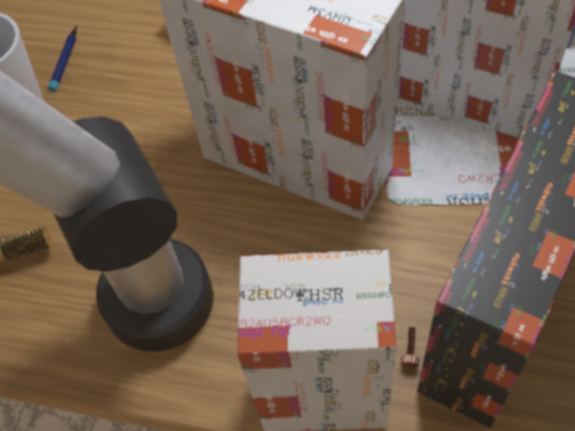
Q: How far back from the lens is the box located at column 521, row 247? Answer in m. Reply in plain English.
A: 0.439 meters.
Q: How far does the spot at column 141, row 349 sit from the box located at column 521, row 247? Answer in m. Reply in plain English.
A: approx 0.306 meters
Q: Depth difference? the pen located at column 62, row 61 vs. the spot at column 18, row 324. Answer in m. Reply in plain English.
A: About 0.145 meters.
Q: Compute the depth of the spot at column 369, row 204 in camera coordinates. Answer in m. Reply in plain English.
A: Somewhere near 0.643 meters.
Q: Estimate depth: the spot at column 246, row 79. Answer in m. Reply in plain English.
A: Around 0.560 meters.
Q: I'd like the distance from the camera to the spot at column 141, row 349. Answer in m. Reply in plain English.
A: It's about 0.588 meters away.
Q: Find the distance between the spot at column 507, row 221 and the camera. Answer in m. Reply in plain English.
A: Approximately 0.450 meters.
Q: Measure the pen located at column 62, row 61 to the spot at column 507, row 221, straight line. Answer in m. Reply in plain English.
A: Approximately 0.499 meters.
